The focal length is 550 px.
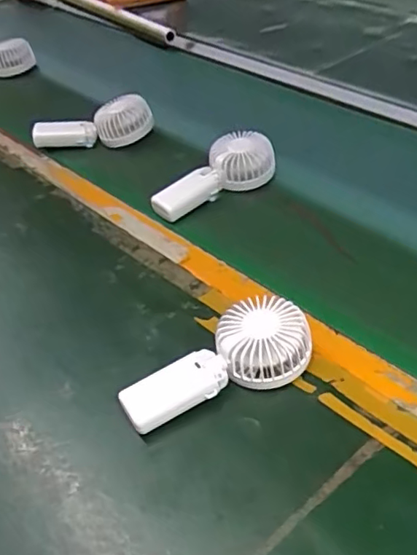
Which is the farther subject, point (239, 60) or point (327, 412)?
point (239, 60)

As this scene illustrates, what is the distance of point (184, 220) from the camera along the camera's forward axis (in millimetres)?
745

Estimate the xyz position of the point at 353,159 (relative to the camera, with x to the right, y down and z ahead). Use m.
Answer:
(0.221, -0.173, 0.873)

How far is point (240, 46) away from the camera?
1102 millimetres

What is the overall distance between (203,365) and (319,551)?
0.186m

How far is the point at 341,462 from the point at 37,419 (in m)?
0.273

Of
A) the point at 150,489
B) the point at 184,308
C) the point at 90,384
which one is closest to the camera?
the point at 150,489

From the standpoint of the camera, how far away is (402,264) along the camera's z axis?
62.9 centimetres

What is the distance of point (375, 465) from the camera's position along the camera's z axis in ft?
1.411

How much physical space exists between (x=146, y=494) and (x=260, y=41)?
1.013 meters

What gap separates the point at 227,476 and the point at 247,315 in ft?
0.502

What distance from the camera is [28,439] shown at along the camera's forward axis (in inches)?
18.80

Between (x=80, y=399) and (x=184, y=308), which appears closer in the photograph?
(x=80, y=399)

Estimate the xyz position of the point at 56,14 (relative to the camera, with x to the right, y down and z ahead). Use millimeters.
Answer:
(-355, -605, 1424)

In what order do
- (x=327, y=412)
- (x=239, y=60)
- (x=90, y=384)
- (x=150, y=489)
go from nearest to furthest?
(x=150, y=489)
(x=327, y=412)
(x=90, y=384)
(x=239, y=60)

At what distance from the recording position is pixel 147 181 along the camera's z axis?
2.851 ft

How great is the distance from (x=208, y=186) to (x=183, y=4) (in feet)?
2.643

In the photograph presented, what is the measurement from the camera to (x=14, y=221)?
2.513ft

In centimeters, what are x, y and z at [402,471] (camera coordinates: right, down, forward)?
(15.7, 15.7, 42.4)

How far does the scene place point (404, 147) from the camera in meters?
0.841

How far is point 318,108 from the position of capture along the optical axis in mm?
945

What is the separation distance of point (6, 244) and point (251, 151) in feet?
1.122

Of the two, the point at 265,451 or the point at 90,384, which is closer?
the point at 265,451
